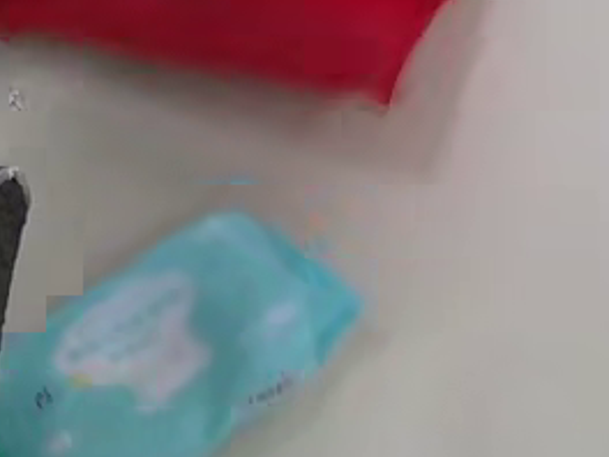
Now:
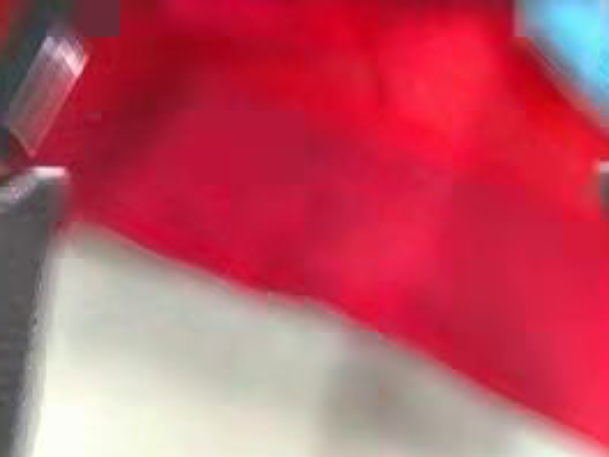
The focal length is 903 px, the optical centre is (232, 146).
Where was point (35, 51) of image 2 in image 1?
moved
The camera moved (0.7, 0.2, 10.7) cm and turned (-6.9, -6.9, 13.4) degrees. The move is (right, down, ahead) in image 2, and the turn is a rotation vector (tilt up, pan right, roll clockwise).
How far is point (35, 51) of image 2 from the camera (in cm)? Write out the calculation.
Match in image 1: it moved, so can't triangulate
Estimated depth ≈ 14.3 cm
